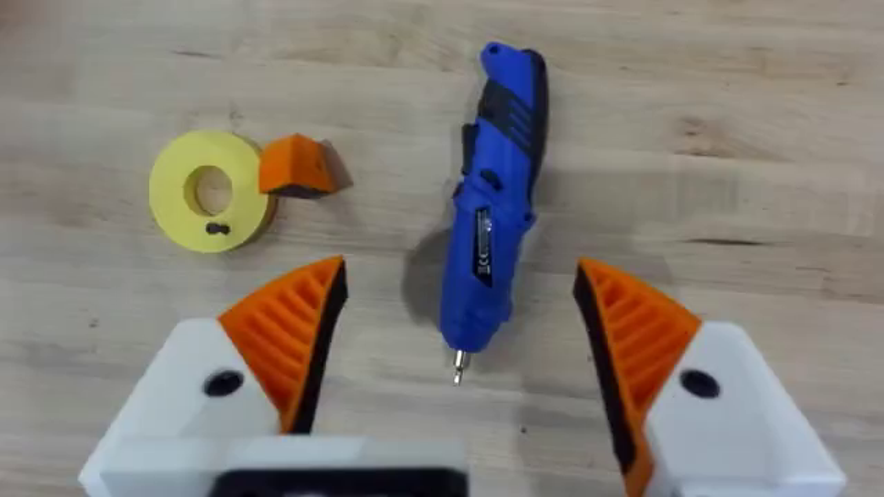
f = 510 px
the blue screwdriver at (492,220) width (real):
0.06 m
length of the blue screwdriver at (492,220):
0.20 m
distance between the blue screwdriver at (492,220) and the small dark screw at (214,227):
0.20 m
